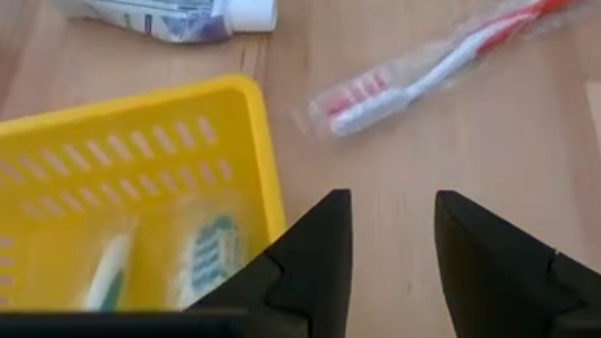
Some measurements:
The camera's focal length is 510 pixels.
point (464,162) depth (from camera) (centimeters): 19.4
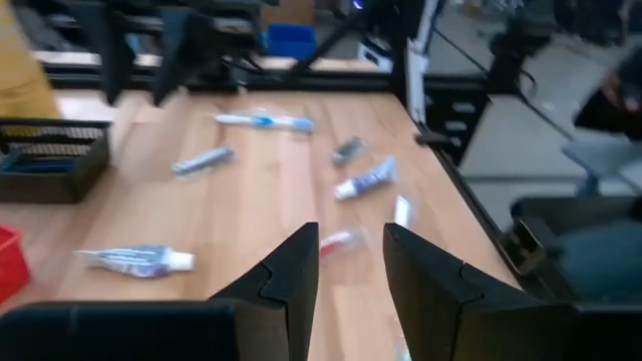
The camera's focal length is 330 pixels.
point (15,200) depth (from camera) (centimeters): 35.6
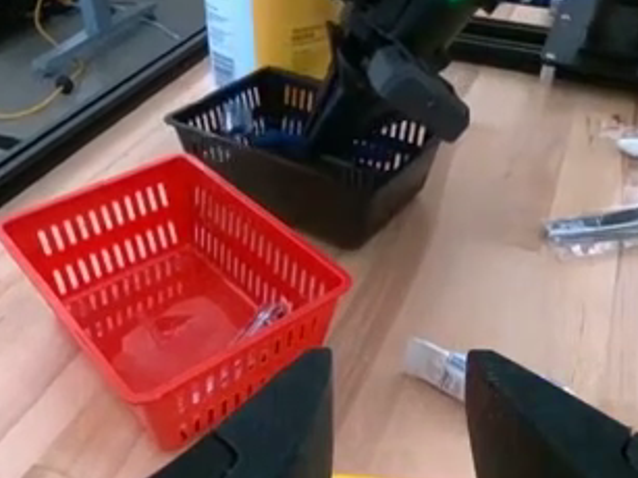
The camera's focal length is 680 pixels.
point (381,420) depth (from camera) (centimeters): 30.9
